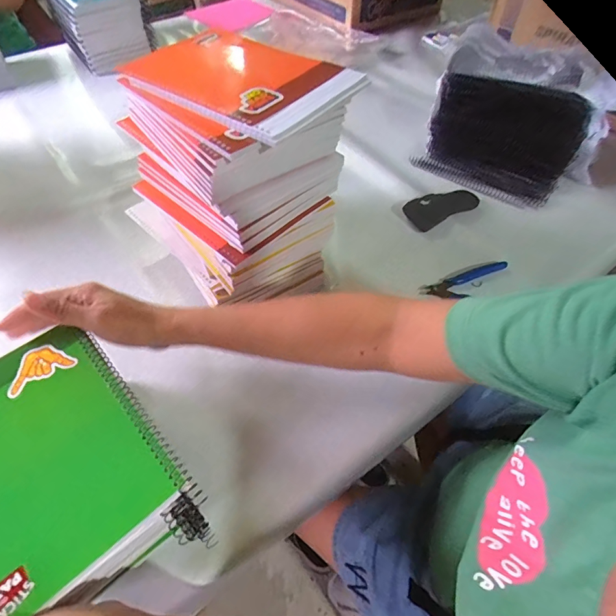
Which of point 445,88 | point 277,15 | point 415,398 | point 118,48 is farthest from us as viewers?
point 277,15

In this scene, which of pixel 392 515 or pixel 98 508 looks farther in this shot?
pixel 392 515

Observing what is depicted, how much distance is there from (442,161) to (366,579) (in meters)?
0.642

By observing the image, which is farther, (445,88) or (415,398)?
(445,88)

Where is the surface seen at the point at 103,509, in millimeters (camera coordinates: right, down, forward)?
(-182, 179, 351)

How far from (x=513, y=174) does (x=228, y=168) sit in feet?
1.700

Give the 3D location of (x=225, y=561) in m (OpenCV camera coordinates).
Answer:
(-0.075, 0.230, 0.359)

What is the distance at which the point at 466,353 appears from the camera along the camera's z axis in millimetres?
277

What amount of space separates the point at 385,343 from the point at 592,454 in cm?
15.4

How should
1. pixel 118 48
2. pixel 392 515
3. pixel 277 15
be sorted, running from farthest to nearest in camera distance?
pixel 277 15, pixel 118 48, pixel 392 515

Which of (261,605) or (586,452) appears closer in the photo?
(586,452)

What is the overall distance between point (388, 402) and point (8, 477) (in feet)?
1.143

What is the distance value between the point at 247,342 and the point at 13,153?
0.715m

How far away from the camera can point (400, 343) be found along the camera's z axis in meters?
0.329

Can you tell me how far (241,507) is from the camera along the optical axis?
384 millimetres

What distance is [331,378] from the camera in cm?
43.3

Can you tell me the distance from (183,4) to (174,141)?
5.361 ft

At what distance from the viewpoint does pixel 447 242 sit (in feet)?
1.868

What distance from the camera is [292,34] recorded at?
42.01 inches

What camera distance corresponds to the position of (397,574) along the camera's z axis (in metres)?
0.470

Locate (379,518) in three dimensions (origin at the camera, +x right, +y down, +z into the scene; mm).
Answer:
(95, 278, 523)

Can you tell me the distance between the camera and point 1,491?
31.6 cm

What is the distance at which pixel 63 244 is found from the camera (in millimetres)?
588
